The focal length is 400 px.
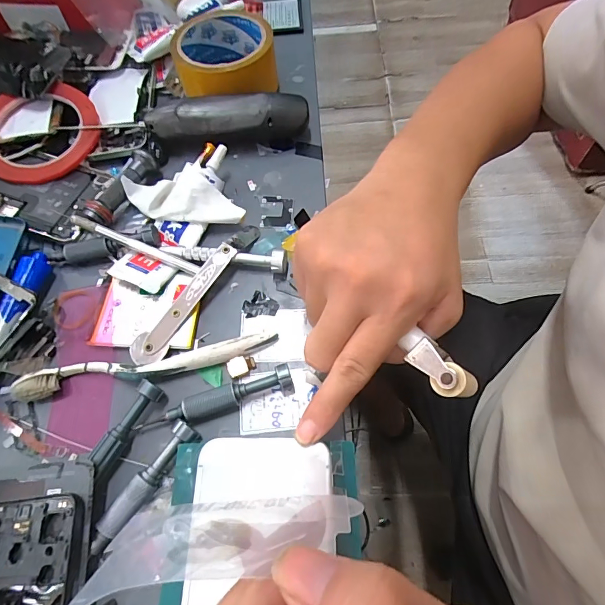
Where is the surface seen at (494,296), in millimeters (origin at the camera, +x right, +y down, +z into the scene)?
(513, -17, 1070)

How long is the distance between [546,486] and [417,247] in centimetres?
22.4

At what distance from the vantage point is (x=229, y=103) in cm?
35.1

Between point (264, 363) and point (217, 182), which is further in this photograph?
point (217, 182)

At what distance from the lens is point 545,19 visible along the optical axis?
0.34 m

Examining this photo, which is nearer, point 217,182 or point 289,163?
point 217,182

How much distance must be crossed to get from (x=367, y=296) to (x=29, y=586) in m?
0.24

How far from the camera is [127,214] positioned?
0.34 m

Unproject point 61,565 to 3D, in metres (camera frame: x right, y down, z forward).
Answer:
(-0.131, 0.142, 0.217)

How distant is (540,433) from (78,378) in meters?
0.35

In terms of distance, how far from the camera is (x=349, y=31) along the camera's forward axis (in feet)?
5.76

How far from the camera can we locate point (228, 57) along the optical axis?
42.6cm

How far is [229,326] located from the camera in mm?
295

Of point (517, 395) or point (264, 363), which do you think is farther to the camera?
point (517, 395)

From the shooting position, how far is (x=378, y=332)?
210 millimetres

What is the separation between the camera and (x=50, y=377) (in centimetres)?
27.3

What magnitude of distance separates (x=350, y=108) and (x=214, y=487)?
153.7 cm

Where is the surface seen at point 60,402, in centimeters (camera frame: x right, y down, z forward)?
(-16.8, 7.0, 27.7)

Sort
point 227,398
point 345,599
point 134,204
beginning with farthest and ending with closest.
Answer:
point 134,204, point 227,398, point 345,599

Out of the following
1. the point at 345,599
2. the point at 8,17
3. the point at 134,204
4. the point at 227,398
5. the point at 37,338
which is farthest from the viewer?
the point at 8,17

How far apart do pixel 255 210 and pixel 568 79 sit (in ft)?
0.85

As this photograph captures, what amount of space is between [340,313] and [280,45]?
15.05 inches

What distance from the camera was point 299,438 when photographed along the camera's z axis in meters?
0.23
